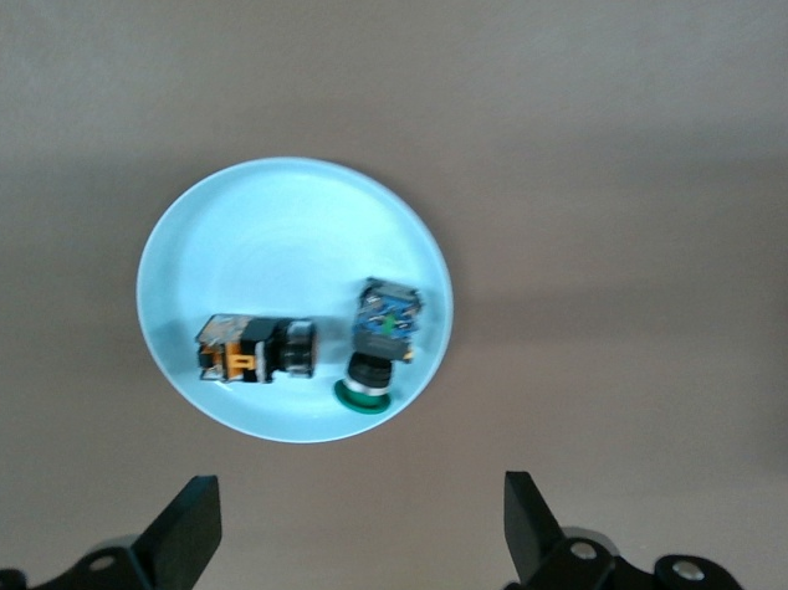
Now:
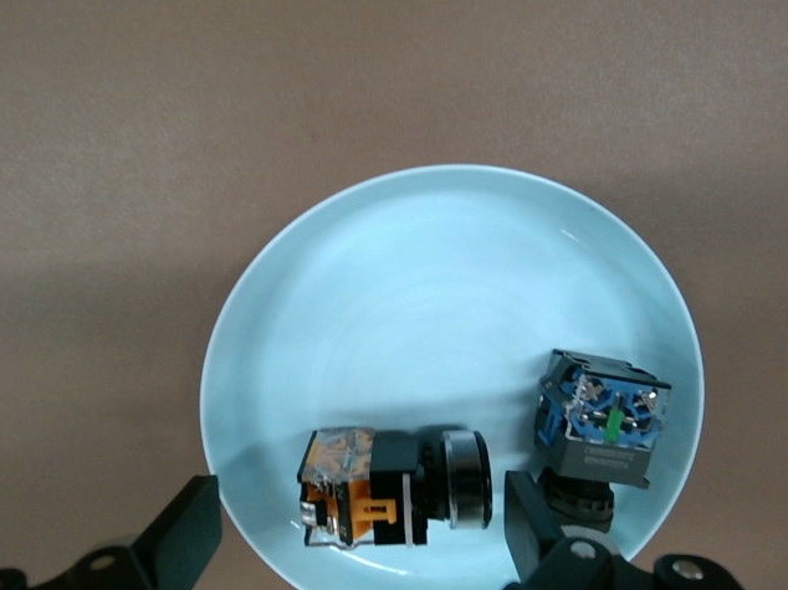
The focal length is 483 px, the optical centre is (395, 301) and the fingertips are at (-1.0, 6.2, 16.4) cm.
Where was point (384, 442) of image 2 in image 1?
[254, 324]
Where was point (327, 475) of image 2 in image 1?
[215, 339]
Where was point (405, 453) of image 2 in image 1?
[264, 331]
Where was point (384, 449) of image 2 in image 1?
[253, 327]
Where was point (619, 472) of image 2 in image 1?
[390, 352]
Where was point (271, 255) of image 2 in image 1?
[186, 199]
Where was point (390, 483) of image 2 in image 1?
[252, 346]
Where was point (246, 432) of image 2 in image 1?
[168, 312]
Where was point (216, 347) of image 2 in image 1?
[148, 256]
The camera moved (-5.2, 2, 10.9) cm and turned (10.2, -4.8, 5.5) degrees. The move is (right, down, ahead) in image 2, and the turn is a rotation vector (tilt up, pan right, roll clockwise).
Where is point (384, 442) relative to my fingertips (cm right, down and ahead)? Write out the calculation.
Match in image 1: (254, 324)
Lens distortion: small
With the camera's turn undone = (254, 324) rotated by (-10.2, 4.8, -5.5) degrees = (301, 422)
Parallax in x = 301 − 384 = -83 px
Pixels from centre = 301 − 395 = -94 px
Depth = (focal length × move right − pixels from centre × move ahead) ÷ parallax = (483 × (-5.2) − (-94) × 10.9) ÷ (-83) = (-2511.6 − (-1024.6)) ÷ (-83) = -1487 ÷ (-83) = 17.9 cm
Right of the camera = (x − centre x) × depth ÷ focal length = (384 − 395) × 17.9 ÷ 483 = -0.4 cm
Down from the camera = (y − centre y) × depth ÷ focal length = (442 − 301) × 17.9 ÷ 483 = 5.2 cm
From the fingertips = (right, down, depth) − fingertips = (-0.4, 5.2, 17.9) − (-1.0, 6.2, 16.4) = (0.6, -1.0, 1.5) cm
Between the fingers? no
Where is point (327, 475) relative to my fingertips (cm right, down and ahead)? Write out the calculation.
Match in image 1: (215, 339)
Lens distortion: small
With the camera's turn undone = (215, 339) rotated by (-10.2, 4.8, -5.5) degrees = (263, 441)
Parallax in x = 263 − 327 = -64 px
Pixels from centre = 263 − 395 = -132 px
Depth = (focal length × move right − pixels from centre × move ahead) ÷ parallax = (483 × (-5.2) − (-132) × 10.9) ÷ (-64) = (-2511.6 − (-1438.8)) ÷ (-64) = -1072.8 ÷ (-64) = 16.8 cm
Right of the camera = (x − centre x) × depth ÷ focal length = (327 − 395) × 16.8 ÷ 483 = -2.4 cm
Down from the camera = (y − centre y) × depth ÷ focal length = (475 − 301) × 16.8 ÷ 483 = 6.1 cm
From the fingertips = (right, down, depth) − fingertips = (-2.4, 6.1, 16.8) − (-1.0, 6.2, 16.4) = (-1.4, -0.1, 0.4) cm
Between the fingers? yes
